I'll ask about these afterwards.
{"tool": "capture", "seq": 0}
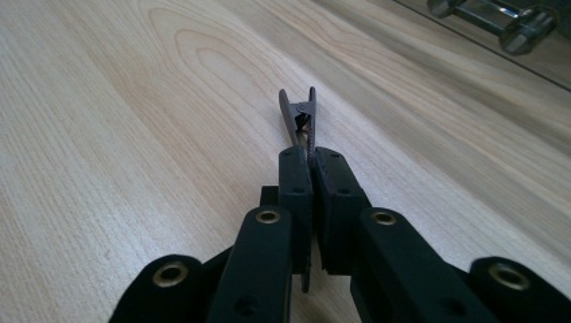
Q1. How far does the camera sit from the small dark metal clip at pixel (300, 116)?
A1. roughly 0.114 m

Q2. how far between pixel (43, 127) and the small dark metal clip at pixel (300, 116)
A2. roughly 0.121 m

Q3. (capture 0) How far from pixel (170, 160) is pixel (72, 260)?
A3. roughly 0.049 m

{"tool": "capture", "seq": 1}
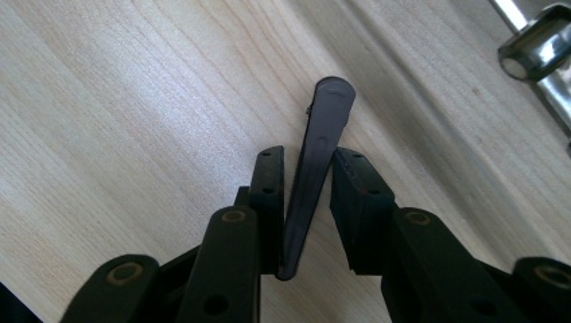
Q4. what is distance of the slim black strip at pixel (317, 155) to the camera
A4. roughly 0.090 m

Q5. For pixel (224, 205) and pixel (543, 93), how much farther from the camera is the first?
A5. roughly 0.056 m

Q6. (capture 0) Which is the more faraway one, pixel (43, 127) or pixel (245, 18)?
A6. pixel (245, 18)

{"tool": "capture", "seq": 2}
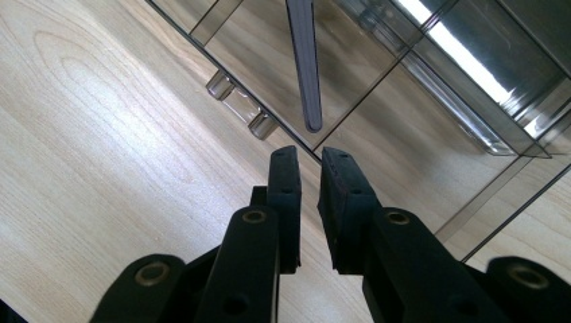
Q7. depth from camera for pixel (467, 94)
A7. roughly 0.170 m

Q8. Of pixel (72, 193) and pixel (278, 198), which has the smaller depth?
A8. pixel (278, 198)

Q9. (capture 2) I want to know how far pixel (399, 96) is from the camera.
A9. roughly 0.170 m

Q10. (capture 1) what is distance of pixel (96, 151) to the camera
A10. roughly 0.113 m

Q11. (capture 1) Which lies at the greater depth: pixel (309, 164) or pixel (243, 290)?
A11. pixel (309, 164)

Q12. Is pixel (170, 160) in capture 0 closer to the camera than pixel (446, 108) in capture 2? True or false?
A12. true

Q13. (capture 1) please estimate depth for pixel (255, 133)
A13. roughly 0.108 m

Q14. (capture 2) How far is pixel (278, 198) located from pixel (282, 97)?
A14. roughly 0.105 m

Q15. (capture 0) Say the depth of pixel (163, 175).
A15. roughly 0.119 m

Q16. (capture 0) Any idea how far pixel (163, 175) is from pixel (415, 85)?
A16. roughly 0.119 m

